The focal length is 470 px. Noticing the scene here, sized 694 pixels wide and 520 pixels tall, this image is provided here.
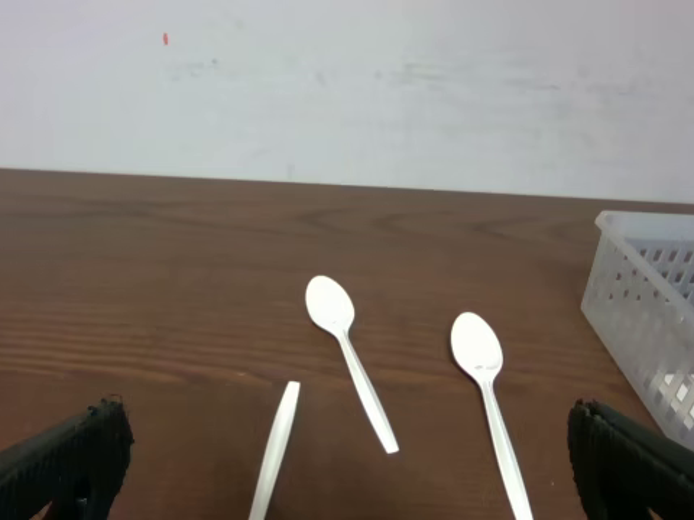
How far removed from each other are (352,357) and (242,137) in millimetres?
346

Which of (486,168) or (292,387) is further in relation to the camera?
(486,168)

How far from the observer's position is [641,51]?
1.709 ft

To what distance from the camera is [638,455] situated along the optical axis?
0.238 ft

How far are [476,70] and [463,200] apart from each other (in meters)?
0.16

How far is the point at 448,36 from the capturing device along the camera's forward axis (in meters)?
0.51

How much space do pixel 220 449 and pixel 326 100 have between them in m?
0.41

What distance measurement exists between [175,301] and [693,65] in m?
0.61

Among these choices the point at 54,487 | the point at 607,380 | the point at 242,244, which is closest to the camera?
the point at 54,487

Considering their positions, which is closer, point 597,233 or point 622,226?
point 622,226

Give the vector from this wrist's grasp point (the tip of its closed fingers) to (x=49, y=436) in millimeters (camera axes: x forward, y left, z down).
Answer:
(-22, 46, -6)

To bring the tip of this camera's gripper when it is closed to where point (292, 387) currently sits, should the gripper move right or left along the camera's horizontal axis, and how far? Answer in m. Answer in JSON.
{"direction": "left", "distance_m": 0.036}

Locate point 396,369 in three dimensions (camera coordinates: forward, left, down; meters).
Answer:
(0.343, -0.036, 0.080)

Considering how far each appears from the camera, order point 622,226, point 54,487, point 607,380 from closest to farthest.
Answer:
1. point 54,487
2. point 607,380
3. point 622,226

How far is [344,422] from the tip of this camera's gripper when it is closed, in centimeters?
21.7

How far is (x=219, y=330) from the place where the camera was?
1.206ft

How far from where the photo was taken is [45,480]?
7.1cm

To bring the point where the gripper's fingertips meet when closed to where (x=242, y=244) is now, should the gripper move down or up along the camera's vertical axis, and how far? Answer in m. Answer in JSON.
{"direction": "up", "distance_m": 0.049}

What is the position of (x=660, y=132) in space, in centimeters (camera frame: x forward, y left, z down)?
(57.2, -38.3, -15.7)

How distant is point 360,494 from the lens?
0.850ft

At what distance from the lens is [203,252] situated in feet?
1.52

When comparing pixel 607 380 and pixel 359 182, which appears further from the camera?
pixel 359 182

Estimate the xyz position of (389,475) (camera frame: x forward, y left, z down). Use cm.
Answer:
(27.0, -2.5, 12.5)

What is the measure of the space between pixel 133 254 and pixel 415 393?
0.30 meters

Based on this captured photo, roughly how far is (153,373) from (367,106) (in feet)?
1.25

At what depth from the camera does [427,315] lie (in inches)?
15.70

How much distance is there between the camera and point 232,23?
19.93 inches
